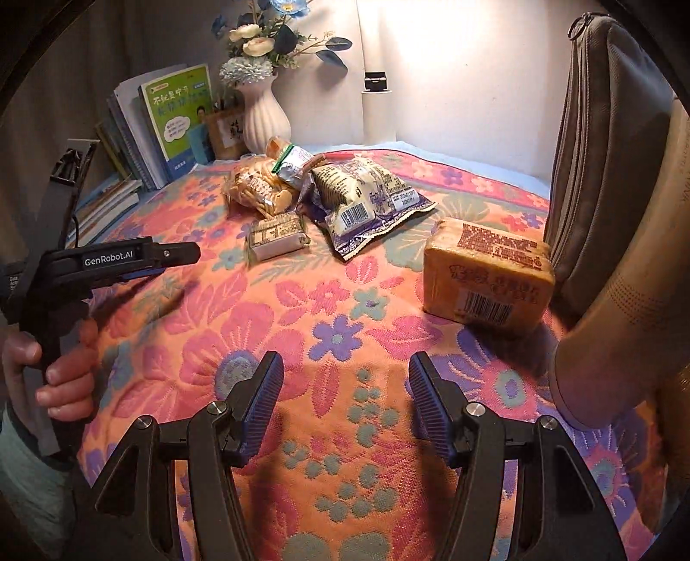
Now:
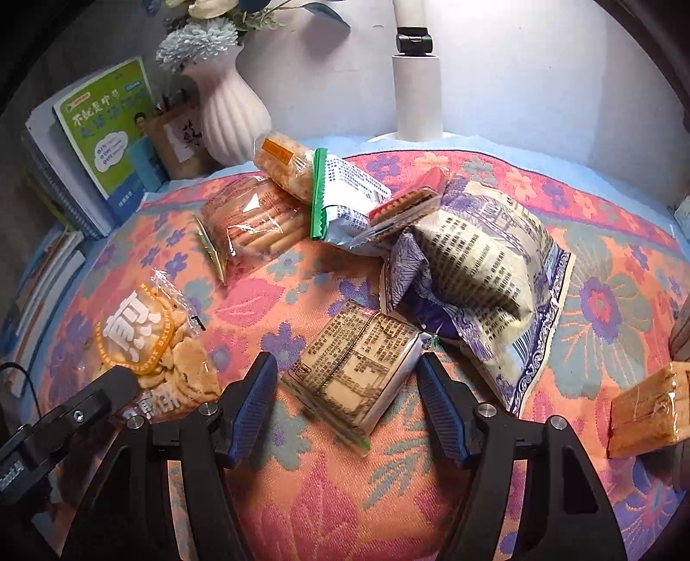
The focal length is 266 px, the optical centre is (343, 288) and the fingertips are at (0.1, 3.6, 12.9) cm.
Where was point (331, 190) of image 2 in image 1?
[288, 158]
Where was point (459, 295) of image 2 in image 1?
[329, 201]
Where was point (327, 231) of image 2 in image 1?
[279, 172]
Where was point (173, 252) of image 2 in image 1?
[209, 194]
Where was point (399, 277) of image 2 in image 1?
[302, 191]
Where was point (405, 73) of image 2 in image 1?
[369, 103]
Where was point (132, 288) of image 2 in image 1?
[179, 209]
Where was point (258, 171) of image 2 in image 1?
[265, 157]
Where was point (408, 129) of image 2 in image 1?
[369, 140]
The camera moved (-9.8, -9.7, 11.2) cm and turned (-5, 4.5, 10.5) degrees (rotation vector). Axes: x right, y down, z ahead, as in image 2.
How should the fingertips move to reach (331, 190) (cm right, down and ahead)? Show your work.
In image 1: (288, 158)
Lens distortion: too large to triangulate
Depth by eye ≈ 12.4 cm
Right of the camera ≈ -0.6 cm
Down from the camera ≈ -4.8 cm
From the fingertips = (right, down, depth) - fingertips = (-0.6, -4.8, 12.4) - (0.1, 3.6, 12.9) = (-0.7, -8.4, -0.5) cm
Would closing now pinch that exact spot? no
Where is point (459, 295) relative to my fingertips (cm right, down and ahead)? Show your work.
In image 1: (329, 201)
Lens distortion: small
With the camera's turn undone = (329, 201) rotated by (5, -4.5, -10.5) degrees = (289, 180)
Disparity in x = 289 - 459 = -170 px
Pixels from centre = 289 - 343 = -54 px
Depth = (focal length × move right - pixels from centre × move ahead) / disparity = (266 × (-9.8) - (-54) × 11.2) / (-170) = (-2606.8 - (-604.8)) / (-170) = -2002 / (-170) = 11.8 cm
Right of the camera ≈ 5.6 cm
Down from the camera ≈ 0.3 cm
From the fingertips = (right, down, depth) - fingertips = (5.6, 0.3, 11.8) - (0.1, 3.6, 12.9) = (5.5, -3.3, -1.1) cm
Would closing now pinch that exact spot? no
